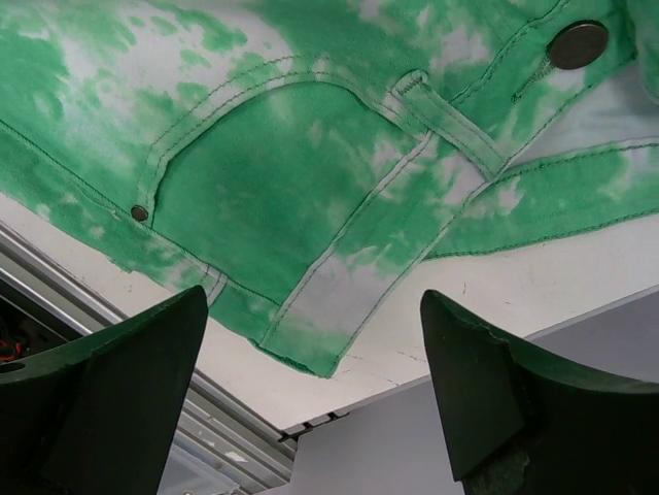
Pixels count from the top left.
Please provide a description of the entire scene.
A green and white tie-dye garment with a pocket, a belt loop and a metal button lies on a white surface. Two dark gripper fingers extend into view from the lower left and lower right. Metal rails are visible beyond the edge of the surface at the lower left.

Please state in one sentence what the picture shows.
The picture shows a green and white tie-dye garment resting on a white surface, with two dark gripper fingers in front of it.

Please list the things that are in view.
Tie-dye garment, button, rivet, white surface, gripper fingers, metal rails.

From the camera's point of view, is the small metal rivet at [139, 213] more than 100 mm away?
Yes

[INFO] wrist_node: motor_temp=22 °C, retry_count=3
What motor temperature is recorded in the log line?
The recorded motor temperature is 22 °C.

